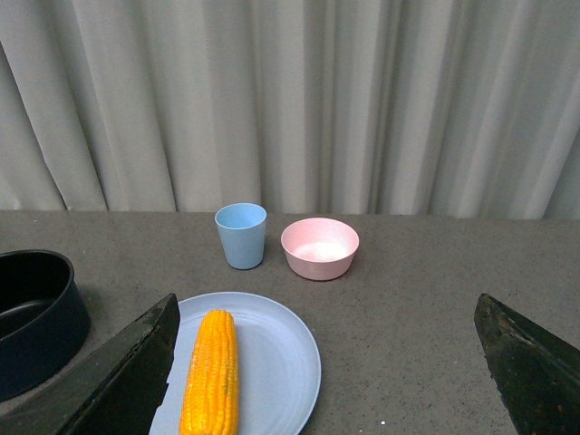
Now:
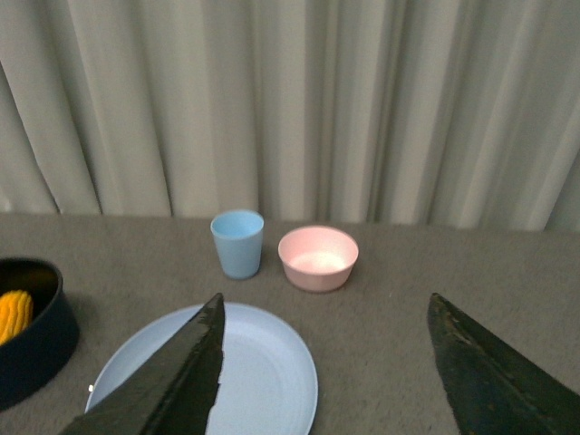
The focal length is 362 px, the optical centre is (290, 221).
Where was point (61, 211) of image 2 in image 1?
[68, 208]
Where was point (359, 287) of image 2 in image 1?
[360, 275]
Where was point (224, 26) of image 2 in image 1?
[224, 23]
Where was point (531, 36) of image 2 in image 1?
[525, 27]
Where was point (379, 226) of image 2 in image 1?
[379, 216]
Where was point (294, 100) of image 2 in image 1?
[294, 94]
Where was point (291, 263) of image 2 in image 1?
[294, 253]
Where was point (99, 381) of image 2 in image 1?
hidden
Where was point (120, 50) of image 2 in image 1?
[124, 48]
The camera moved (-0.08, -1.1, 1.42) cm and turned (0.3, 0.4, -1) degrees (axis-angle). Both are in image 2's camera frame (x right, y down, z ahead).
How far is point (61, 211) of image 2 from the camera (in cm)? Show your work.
In image 1: (68, 208)
Lens distortion: small
With the camera's turn undone = (68, 208) rotated by (-0.3, -0.4, 1) degrees = (65, 206)
Parallax in y = 206 - 211 = -5 px, too small to triangulate
Estimated depth ≈ 72.1 cm
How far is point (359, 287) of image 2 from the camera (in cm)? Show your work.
In image 1: (360, 275)
Lens distortion: small
With the camera's turn undone = (360, 275) rotated by (-0.3, -0.4, 1) degrees = (356, 278)
Parallax in y = 278 - 287 = -9 px, too small to triangulate
Estimated depth ≈ 53.4 cm
